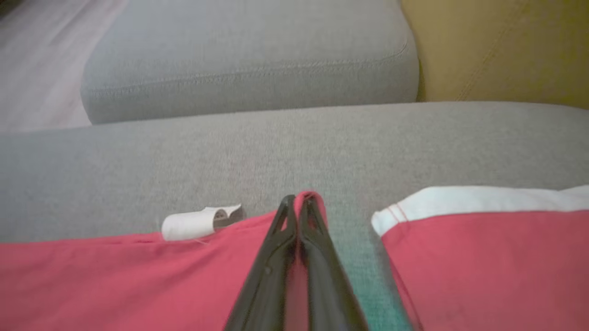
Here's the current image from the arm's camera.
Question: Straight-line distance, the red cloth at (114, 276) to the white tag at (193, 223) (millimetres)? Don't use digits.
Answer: fifty-eight millimetres

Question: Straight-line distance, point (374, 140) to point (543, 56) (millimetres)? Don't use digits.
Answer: two hundred thirty-three millimetres

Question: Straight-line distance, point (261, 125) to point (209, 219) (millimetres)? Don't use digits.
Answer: one hundred seven millimetres

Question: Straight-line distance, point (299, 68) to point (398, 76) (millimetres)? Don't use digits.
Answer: one hundred forty-one millimetres

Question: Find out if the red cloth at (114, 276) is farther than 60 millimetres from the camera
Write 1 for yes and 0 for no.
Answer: 1

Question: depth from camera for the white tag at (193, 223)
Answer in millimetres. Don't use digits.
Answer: one hundred forty-five millimetres

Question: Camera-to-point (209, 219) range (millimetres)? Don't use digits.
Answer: one hundred forty-four millimetres

